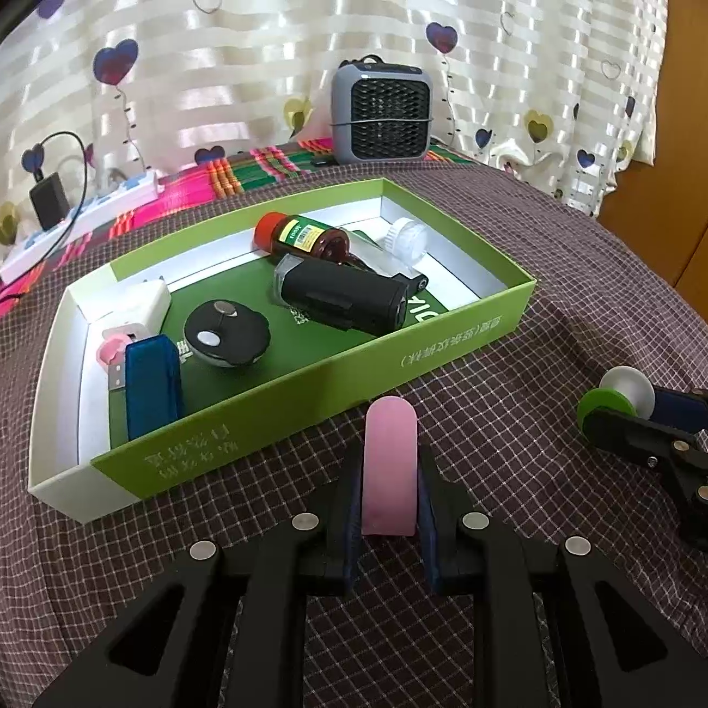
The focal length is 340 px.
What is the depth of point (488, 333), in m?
0.160
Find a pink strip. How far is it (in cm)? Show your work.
Location: (390, 421)
Endpoints: (363, 465), (416, 466)
Apparent size = sqrt((416 - 363)**2 + (466 - 465)**2) = 53 px
Actual size ~ 1.7 cm
Depth = focal length * actual size / apparent size = 340 * 1.7 / 53 = 10.9 cm
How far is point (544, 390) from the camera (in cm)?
15.5
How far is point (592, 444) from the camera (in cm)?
12.6
